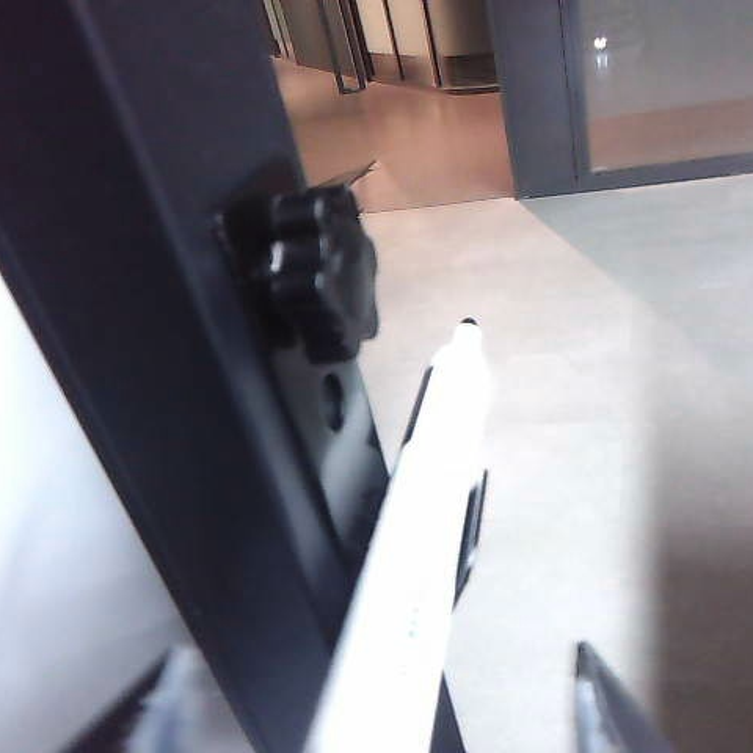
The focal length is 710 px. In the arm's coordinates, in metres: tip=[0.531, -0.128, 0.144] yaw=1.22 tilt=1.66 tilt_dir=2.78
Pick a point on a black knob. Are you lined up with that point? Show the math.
Black knob: at (320, 267)
Spot straight below the gripper: (386, 652)
Offset right in the picture ≈ 0.002 m
Offset up in the picture ≈ 0.013 m
Picture right, in the arm's axes = (cos(yaw), sin(yaw)) = (cos(1.22), sin(1.22)) = (0.344, 0.939)
Picture up, in the arm's axes = (-sin(yaw), cos(yaw)) = (-0.939, 0.344)
Move = offset right * picture right + offset up * picture up = 0.002 * (0.344, 0.939) + 0.013 * (-0.939, 0.344) = (-0.012, 0.006) m
New position = tip + move = (0.531, -0.128) + (-0.012, 0.006) = (0.519, -0.122) m
Length of the move = sqrt((-0.012)^2 + 0.006^2) = 0.013 m
Lined up (within 0.02 m)? 0.013 < 0.02, so yes
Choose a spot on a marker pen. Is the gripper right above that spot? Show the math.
Marker pen: at (414, 549)
Spot straight below the gripper: (386, 652)
Offset right in the picture ≈ 0.004 m
Offset up in the picture ≈ 0.013 m
Picture right, in the arm's axes = (cos(yaw), sin(yaw)) = (cos(1.22), sin(1.22)) = (0.344, 0.939)
Picture up, in the arm's axes = (-sin(yaw), cos(yaw)) = (-0.939, 0.344)
Move = offset right * picture right + offset up * picture up = 0.004 * (0.344, 0.939) + 0.013 * (-0.939, 0.344) = (-0.011, 0.008) m
New position = tip + move = (0.531, -0.128) + (-0.011, 0.008) = (0.520, -0.120) m
Length of the move = sqrt((-0.011)^2 + 0.008^2) = 0.014 m
Lined up (within 0.02 m)? 0.014 < 0.02, so yes
